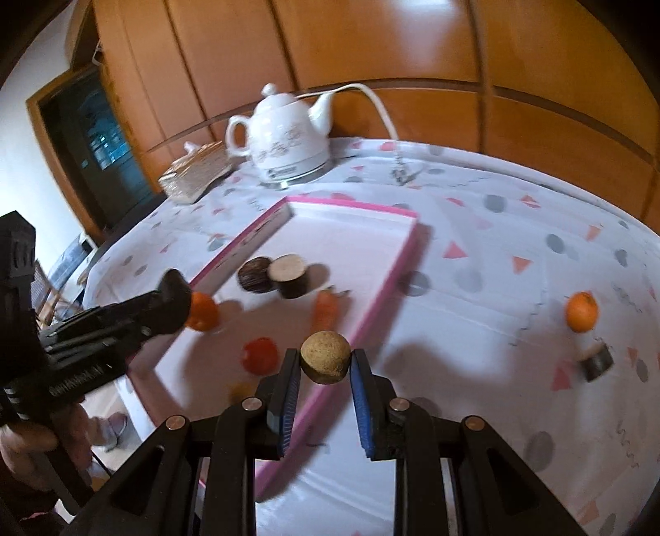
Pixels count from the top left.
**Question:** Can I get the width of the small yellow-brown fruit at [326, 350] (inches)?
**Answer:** 0.9 in

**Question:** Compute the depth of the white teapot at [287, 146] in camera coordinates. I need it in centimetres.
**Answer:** 38.1 cm

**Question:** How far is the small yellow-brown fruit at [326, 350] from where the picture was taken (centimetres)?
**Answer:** 11.1 cm

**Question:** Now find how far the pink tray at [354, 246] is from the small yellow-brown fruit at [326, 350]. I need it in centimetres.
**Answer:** 18.1 cm

